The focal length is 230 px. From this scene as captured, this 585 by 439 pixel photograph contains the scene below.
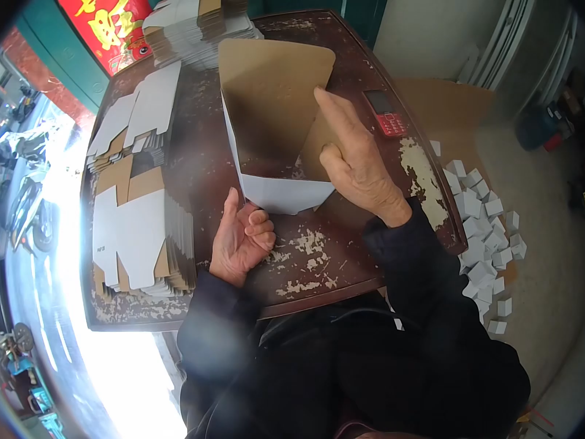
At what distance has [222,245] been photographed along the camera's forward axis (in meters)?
0.301

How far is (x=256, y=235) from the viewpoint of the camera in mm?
302

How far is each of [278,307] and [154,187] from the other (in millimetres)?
281

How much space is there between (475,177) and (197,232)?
1.478m

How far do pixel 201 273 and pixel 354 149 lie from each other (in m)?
0.263

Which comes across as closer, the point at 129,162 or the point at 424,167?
the point at 129,162

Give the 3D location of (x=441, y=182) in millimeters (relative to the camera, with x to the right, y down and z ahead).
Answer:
(302, -76, 381)

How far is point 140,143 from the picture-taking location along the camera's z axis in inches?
13.60

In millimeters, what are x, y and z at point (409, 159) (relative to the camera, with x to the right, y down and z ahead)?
(239, -124, 407)

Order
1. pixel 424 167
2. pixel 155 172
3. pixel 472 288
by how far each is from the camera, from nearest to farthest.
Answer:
1. pixel 155 172
2. pixel 424 167
3. pixel 472 288

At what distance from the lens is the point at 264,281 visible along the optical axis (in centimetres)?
36.3

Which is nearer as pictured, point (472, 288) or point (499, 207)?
point (472, 288)

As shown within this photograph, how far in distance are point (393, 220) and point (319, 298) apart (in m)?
0.182

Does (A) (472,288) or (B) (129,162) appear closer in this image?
(B) (129,162)

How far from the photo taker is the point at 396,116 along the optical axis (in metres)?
0.410

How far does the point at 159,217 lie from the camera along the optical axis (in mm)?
296

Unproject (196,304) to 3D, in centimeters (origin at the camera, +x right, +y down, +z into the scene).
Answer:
(-14.0, 12.4, 29.2)

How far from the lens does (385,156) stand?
41.1cm

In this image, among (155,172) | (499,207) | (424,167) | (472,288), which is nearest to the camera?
(155,172)

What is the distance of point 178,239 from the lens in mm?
326

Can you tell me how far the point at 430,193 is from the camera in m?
0.390

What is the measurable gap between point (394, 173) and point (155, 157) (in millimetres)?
482

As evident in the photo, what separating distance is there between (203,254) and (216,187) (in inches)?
5.02
